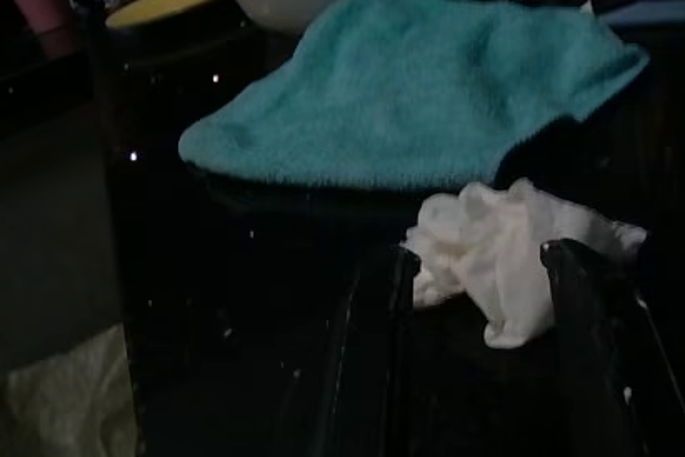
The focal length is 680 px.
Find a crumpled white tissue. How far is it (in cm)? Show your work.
Pixel: (505, 249)
Edge pixels: (483, 337), (544, 192)
Apparent size = √((544 − 483)² + (337 − 192)²) = 157 px
Real size ≈ 3.8 cm
Depth = focal length × real size ÷ apparent size = 680 × 3.8 ÷ 157 = 16.5 cm
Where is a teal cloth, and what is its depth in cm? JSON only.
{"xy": [414, 80], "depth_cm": 28.2}
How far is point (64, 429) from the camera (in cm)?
75.0
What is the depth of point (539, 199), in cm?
16.4
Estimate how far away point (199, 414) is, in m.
0.17
